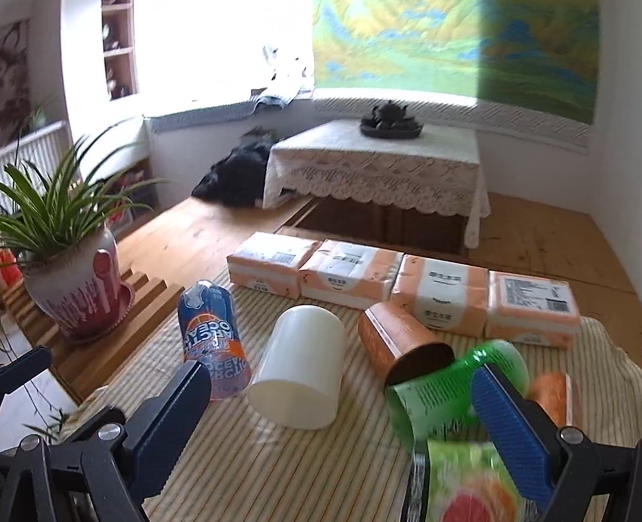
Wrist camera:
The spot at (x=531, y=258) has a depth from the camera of 39 inches.
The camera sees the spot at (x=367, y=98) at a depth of 59 inches.
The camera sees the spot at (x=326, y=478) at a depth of 9 inches.
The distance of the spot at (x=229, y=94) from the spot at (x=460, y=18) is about 64 inches.
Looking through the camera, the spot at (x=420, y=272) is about 15 inches away.
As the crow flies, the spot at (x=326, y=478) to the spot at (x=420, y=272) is 10 inches.
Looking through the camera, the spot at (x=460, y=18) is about 44 inches away.
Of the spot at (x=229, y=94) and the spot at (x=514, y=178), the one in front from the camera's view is the spot at (x=514, y=178).
